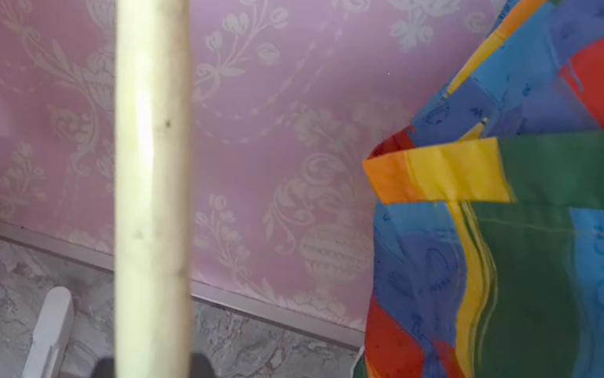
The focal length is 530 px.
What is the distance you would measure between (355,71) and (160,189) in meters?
0.468

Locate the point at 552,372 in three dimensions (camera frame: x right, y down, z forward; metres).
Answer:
(0.080, 0.055, 0.229)

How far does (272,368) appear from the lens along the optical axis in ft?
2.260

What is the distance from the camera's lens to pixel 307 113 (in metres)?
0.560

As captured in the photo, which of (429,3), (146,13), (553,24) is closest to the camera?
(146,13)

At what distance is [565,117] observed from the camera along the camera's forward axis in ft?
0.761

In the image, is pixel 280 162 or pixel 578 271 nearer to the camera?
pixel 578 271

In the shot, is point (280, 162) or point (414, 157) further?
point (280, 162)

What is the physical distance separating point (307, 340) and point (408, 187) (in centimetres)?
46.3

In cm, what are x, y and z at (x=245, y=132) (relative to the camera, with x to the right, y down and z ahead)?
(-6.1, -5.7, 58.2)

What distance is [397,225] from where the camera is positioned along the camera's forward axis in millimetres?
327

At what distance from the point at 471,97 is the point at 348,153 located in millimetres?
219

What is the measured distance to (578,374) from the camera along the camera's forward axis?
22.0 centimetres

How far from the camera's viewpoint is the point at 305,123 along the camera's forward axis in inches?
22.31

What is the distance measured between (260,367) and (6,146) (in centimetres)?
41.0

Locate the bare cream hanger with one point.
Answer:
(152,31)

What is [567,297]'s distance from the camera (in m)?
0.223

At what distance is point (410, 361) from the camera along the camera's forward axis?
48.9 cm
